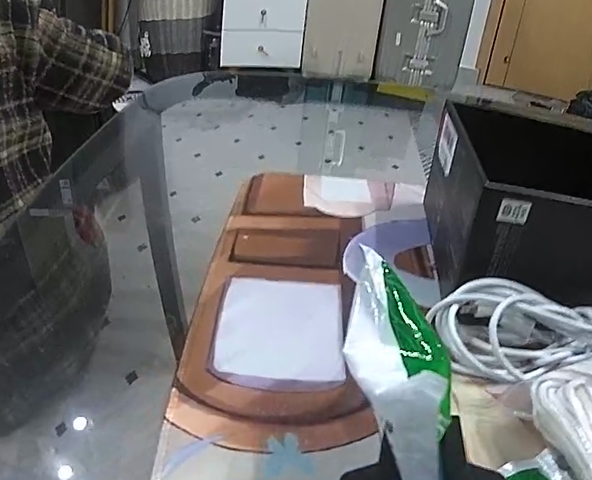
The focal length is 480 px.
How far away does the point at (x=415, y=272) sit from the point where this was shot, in cm? Digits only.
24.9
How far away does the point at (x=410, y=255) sit from the point where this was shot, in cm? Digits only.
26.1
How far away does the point at (x=339, y=128) sit from the point where this was shot, in cm? Digits only.
44.8
How far away does the point at (x=294, y=400) sit from the point where this was shot, in cm? Digits only.
18.0
How far away does the point at (x=274, y=114) sit from the point where this was shot, in cm? Digits only.
47.3
How far away does the point at (x=504, y=329) sit from the point where this was shot, in cm? Digits only.
17.2
